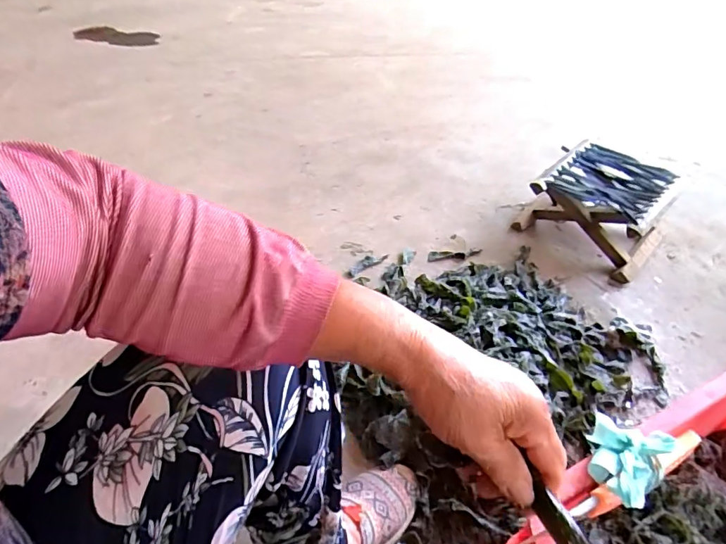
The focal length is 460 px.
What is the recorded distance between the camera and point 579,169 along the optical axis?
983 millimetres

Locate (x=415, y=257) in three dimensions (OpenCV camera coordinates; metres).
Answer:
(0.108, -0.032, 0.964)

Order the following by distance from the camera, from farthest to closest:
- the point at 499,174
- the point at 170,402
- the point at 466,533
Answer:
the point at 499,174 → the point at 466,533 → the point at 170,402

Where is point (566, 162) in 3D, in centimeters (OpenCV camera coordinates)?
(43.8, -23.7, 99.6)

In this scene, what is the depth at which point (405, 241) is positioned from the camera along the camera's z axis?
1003 millimetres

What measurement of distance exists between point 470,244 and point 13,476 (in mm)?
875

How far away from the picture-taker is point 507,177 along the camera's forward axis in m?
1.175

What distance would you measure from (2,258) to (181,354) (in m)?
0.101

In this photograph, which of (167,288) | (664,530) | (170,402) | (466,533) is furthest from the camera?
(466,533)

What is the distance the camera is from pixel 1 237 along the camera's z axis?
181 mm

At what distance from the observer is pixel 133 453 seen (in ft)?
0.929

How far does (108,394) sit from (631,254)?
100.1cm

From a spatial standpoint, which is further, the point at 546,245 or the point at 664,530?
the point at 546,245

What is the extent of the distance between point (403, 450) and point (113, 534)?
16.70 inches

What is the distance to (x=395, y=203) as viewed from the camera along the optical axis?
3.559 feet

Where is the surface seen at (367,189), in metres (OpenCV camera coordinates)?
(0.012, -0.210, 1.156)

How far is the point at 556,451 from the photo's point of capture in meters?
0.258

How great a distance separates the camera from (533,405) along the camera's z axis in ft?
0.828

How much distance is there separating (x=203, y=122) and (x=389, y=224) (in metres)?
0.737

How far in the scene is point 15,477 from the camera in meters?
0.288

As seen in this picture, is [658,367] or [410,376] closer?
[410,376]

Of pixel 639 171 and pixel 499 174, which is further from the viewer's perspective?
pixel 499 174
